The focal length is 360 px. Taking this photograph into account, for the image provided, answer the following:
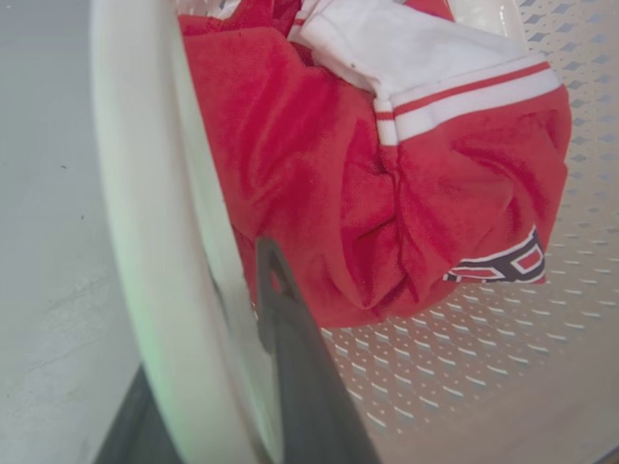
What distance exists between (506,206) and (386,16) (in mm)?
112

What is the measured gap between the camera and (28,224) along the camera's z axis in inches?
7.23

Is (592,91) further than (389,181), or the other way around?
(592,91)

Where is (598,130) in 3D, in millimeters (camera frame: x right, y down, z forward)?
(204, -72, 278)

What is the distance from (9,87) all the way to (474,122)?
0.808 ft

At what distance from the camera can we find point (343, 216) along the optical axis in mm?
171

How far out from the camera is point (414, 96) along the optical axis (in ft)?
0.577

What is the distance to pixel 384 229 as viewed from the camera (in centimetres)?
18.6

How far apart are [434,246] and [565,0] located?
0.216 m

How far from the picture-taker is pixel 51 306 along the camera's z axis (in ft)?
0.638

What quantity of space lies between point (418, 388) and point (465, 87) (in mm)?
146

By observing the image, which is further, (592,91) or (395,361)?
(592,91)

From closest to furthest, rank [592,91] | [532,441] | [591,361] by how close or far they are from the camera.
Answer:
[532,441], [591,361], [592,91]

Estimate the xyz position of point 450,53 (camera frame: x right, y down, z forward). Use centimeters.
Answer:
(6.9, -8.8, 18.5)

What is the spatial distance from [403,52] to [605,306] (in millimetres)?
183

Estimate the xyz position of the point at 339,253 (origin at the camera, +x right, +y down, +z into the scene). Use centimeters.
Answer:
(1.3, 1.0, 16.8)

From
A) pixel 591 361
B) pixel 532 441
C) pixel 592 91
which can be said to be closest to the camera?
pixel 532 441

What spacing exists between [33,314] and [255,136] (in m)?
0.175

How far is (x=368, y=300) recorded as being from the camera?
0.602 ft

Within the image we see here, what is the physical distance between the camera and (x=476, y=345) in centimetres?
20.8

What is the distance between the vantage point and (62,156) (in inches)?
7.26

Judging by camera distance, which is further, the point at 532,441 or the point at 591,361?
the point at 591,361

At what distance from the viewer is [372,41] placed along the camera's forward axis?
18.1 cm
